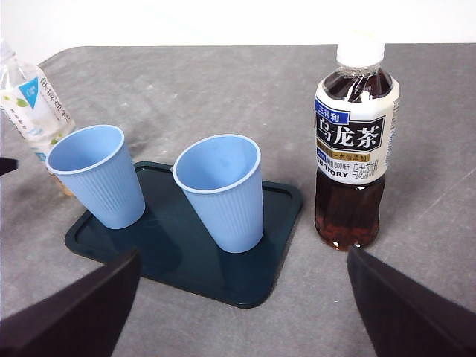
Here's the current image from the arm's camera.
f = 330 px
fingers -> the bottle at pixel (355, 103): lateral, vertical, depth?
right 7.3 cm, up 3.7 cm, forward 12.1 cm
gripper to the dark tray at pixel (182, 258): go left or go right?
left
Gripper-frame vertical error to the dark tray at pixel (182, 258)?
down 14.1 cm
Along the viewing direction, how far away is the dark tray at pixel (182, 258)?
36.3 cm
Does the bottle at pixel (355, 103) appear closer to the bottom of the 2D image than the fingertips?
no
